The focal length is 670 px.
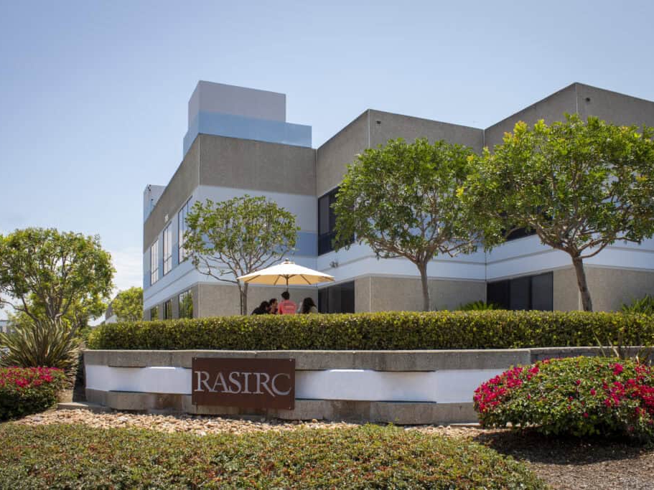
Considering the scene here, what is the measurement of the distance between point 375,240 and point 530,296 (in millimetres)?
6432

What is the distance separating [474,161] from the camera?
15.6 m

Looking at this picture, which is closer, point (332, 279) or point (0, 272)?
point (332, 279)

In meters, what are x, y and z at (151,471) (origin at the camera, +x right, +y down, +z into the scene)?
(-1.64, 2.11, 6.20)

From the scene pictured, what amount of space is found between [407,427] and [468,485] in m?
4.04

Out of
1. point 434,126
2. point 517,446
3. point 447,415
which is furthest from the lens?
point 434,126

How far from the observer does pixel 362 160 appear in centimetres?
1677

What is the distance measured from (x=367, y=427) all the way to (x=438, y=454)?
1314mm

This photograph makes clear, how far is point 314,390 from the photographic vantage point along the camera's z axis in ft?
34.4

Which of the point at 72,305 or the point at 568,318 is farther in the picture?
the point at 72,305

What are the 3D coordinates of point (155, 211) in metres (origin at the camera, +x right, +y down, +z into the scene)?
(-8.85, -1.71, 34.33)

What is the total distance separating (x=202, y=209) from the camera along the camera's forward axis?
66.6 ft

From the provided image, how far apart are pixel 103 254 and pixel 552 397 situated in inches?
1322

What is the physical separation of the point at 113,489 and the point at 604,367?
599cm

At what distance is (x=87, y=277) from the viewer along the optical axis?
36.3 metres

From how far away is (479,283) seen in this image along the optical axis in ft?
74.5

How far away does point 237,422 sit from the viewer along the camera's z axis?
10.6 metres

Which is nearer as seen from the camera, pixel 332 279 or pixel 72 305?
pixel 332 279

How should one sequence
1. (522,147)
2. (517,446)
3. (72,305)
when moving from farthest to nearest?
(72,305) > (522,147) > (517,446)

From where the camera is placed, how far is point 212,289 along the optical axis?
23621 mm

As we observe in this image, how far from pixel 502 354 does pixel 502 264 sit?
40.0 feet

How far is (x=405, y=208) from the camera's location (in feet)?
54.6

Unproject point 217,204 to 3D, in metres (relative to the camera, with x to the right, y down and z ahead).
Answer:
(-3.27, -1.23, 19.97)
